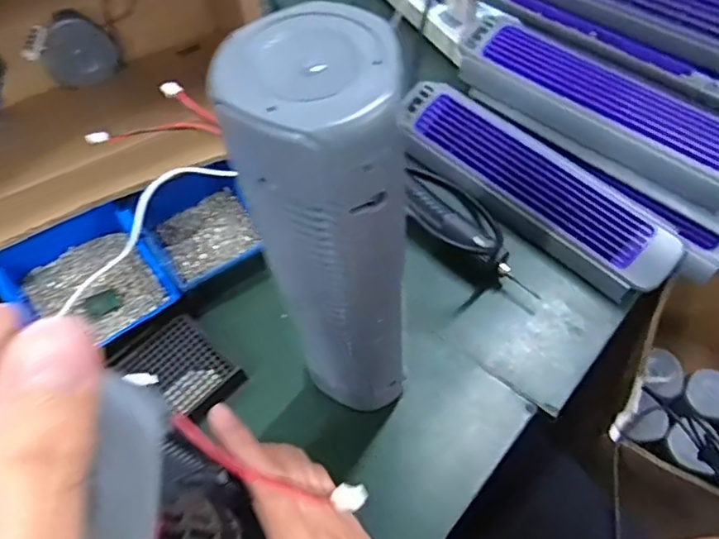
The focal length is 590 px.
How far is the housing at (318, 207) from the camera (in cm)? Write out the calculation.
Opposite edges: (323, 2), (331, 398)
Physical span ≈ 24.3 cm
Span in the image = √((331 − 323)² + (398 − 2)²) = 396 px
Depth = focal length × physical span / span in the image = 590 × 24.3 / 396 = 36.2 cm
